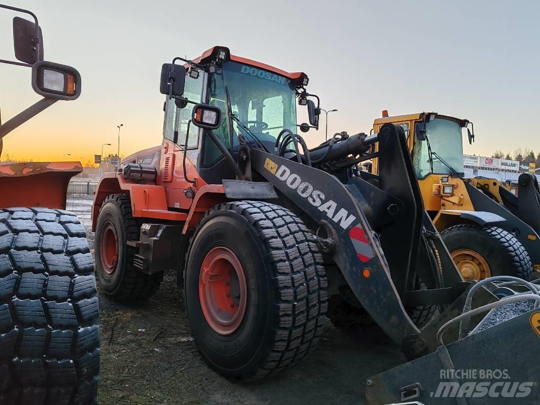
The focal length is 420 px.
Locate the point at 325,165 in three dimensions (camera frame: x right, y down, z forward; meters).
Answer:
(0.56, -0.37, 4.20)

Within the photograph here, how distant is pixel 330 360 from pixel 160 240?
2.08 metres

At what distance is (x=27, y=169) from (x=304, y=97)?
12.0 ft

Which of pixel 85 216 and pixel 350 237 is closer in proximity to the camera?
pixel 350 237

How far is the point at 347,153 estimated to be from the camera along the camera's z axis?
156 inches

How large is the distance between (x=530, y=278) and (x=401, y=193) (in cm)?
112

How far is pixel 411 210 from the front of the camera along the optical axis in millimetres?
3141

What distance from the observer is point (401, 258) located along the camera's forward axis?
3162mm

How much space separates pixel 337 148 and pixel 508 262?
9.66ft

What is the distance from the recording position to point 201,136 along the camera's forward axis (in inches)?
173

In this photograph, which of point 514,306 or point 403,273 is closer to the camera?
point 514,306

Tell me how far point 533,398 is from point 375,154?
87.8 inches

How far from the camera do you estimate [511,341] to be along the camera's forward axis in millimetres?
1796

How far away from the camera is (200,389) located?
3.03 meters

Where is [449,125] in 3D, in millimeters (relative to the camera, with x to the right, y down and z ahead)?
(3142, -1356, 7348)

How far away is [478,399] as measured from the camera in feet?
6.03

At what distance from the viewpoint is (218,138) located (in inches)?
159

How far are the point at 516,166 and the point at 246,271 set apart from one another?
59.4 meters

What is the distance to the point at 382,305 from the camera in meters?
2.81

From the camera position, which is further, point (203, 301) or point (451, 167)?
point (451, 167)

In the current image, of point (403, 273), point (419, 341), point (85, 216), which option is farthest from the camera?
point (85, 216)

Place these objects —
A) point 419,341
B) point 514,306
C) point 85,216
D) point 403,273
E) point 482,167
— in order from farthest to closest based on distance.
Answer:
point 482,167
point 85,216
point 403,273
point 419,341
point 514,306

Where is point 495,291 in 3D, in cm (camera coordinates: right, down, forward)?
(133, 53, 247)
